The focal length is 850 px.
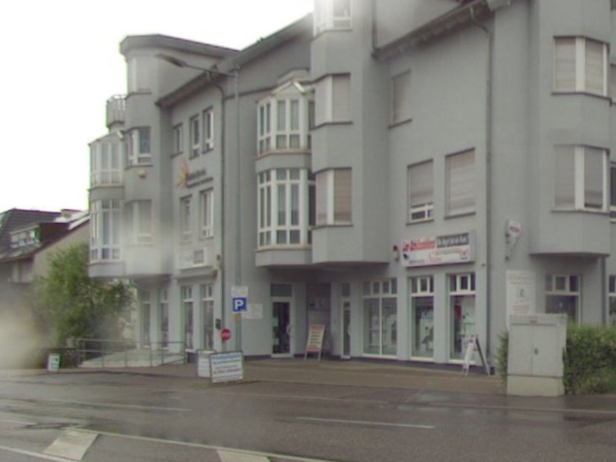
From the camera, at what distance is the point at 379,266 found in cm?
2674

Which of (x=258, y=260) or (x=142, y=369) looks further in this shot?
(x=142, y=369)

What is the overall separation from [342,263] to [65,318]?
2158 centimetres

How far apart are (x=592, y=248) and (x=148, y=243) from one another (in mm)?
19057

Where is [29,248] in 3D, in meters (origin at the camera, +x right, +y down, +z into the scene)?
(-19.78, 1.49, 67.45)

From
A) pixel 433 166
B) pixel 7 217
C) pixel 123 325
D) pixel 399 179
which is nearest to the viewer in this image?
pixel 433 166

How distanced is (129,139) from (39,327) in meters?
19.8

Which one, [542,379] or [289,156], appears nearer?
[542,379]

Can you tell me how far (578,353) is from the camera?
15.9 meters

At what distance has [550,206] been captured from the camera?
21.6 m

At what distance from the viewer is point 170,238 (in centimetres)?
3475

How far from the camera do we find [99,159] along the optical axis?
3722cm

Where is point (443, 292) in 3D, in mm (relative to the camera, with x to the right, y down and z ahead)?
(3767, 1622, 23492)

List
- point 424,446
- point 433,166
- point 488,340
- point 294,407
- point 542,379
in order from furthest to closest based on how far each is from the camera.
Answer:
point 433,166
point 488,340
point 294,407
point 542,379
point 424,446

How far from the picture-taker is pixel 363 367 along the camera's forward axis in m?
26.6

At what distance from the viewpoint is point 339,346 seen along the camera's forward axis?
2910 centimetres

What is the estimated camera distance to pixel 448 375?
22.5m

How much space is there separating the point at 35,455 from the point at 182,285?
2246cm

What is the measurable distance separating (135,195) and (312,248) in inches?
394

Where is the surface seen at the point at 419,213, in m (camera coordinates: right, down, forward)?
(3.27, -0.52, 25.04)

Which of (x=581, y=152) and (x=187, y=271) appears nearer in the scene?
(x=581, y=152)

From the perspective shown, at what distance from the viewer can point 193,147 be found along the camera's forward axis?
33.4 meters

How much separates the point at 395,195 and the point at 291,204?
3.72m
